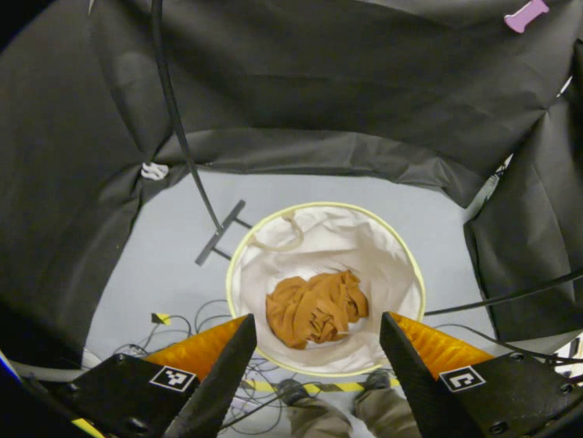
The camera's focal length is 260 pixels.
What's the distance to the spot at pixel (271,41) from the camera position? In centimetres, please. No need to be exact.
Roughly 50 centimeters
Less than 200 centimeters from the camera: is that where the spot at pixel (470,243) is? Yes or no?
Yes
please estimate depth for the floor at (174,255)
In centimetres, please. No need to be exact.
Roughly 89 centimeters
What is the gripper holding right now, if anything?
The gripper isn't holding anything; its fingers are open.
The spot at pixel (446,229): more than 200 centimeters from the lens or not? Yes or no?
No
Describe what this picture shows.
A gripper with two open fingers is above a round, white-lined basket with a yellow rim and crumpled orange-brown cloth inside, on a grey floor surrounded by black sheeting.
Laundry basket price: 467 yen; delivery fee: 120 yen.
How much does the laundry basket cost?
467 yen
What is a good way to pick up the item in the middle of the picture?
Pinch a raised fold of the fabric and lift it slowly straight up.
